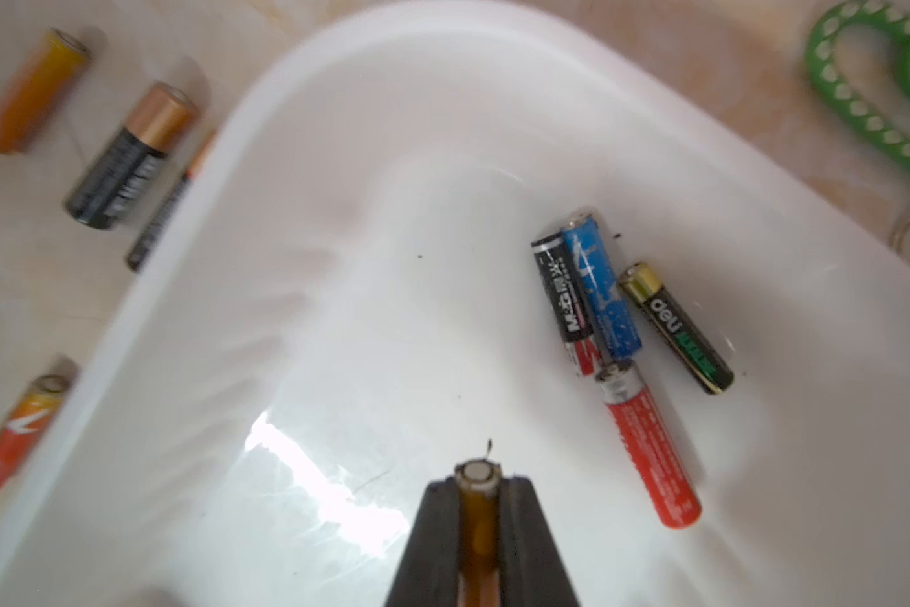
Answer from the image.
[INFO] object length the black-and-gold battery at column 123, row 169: 5.1 cm
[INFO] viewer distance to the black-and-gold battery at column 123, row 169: 13.9 cm
